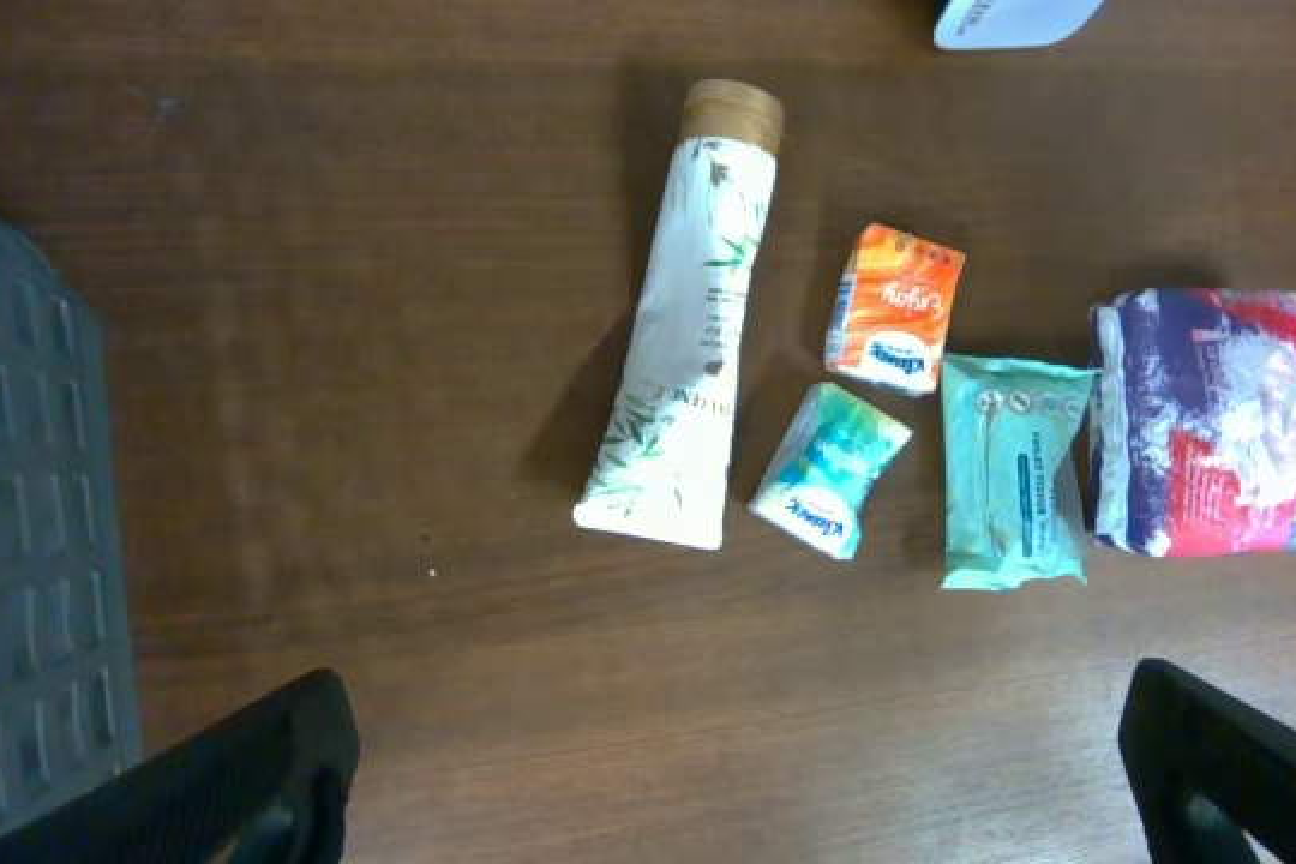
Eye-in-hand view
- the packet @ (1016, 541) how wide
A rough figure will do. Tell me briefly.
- Roughly 0.06 m.
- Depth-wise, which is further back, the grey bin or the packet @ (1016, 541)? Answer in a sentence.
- The packet is further.
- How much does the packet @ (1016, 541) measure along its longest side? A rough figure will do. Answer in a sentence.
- I'd say 0.12 m.
